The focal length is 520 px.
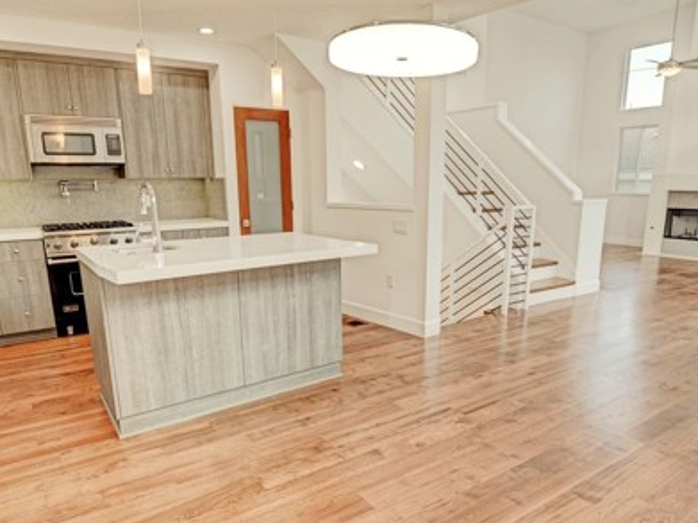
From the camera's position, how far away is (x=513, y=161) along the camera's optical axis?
7.18 metres

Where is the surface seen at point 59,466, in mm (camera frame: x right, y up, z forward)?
(-1419, -1012, 2488)

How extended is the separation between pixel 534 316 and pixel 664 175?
5732mm

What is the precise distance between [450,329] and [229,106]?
307 centimetres

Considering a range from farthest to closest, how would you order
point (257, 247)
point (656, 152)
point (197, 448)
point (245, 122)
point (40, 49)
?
point (656, 152) → point (245, 122) → point (40, 49) → point (257, 247) → point (197, 448)

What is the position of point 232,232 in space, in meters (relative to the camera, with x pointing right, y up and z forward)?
(-1.18, 0.27, 5.40)

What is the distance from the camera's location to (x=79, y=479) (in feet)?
7.79

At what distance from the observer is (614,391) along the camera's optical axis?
335 cm

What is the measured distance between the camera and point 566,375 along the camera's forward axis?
364 centimetres

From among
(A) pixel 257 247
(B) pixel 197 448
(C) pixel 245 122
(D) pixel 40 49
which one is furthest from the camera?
(C) pixel 245 122

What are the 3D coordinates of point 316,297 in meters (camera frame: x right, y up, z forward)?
(-0.21, -0.24, 3.41)

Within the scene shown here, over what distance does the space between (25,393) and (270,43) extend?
3663 mm

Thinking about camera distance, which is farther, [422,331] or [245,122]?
[245,122]

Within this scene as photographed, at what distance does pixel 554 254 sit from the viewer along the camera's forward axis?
22.1ft

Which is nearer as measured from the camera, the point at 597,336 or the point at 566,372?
the point at 566,372

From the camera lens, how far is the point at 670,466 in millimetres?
2431

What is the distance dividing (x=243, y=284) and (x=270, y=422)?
0.82 metres

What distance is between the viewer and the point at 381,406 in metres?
3.16

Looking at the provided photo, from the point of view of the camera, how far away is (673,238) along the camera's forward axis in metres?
9.23

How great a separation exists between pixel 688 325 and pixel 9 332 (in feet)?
19.8

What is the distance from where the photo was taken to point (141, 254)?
9.92ft

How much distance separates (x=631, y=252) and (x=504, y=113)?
170 inches
